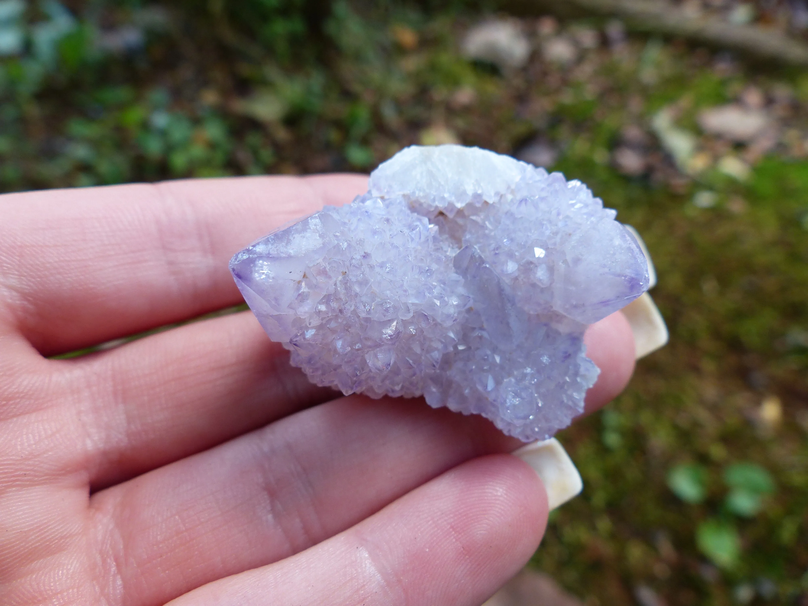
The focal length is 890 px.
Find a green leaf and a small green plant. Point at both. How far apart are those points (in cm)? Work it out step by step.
Green leaf: at (719, 542), depth ≈ 35.8 cm
Small green plant: at (733, 505), depth ≈ 36.3 cm
Difference across the image ≈ 1.6 cm
Depth difference = 36.3 - 35.8 = 0.5 cm
Straight-line distance = √(difference across the image² + depth difference²) = √(1.6² + 0.5²) = 1.7 cm
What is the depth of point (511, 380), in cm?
28.6
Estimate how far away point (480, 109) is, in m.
0.475
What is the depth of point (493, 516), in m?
0.279
